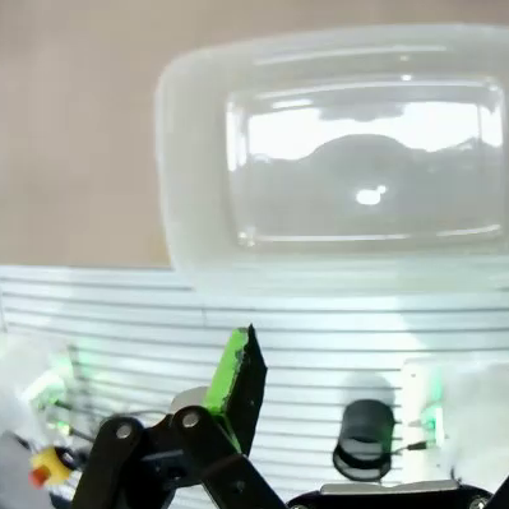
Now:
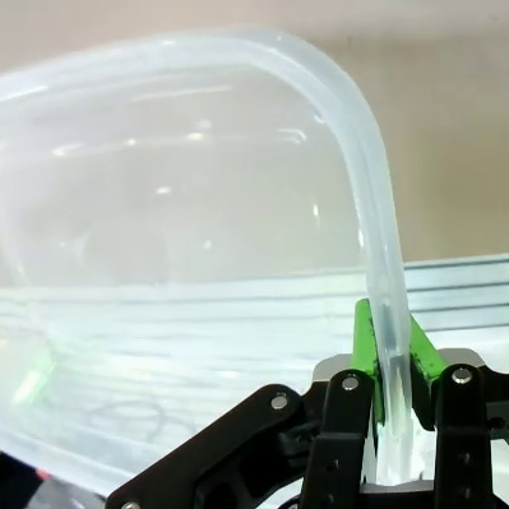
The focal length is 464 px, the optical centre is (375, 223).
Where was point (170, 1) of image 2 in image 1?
[303, 30]
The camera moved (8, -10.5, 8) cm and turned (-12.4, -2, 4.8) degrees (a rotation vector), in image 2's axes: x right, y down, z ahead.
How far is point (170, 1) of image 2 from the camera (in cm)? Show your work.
In image 1: (303, 30)
Lens distortion: too large to triangulate
Estimated depth ~ 30.3 cm
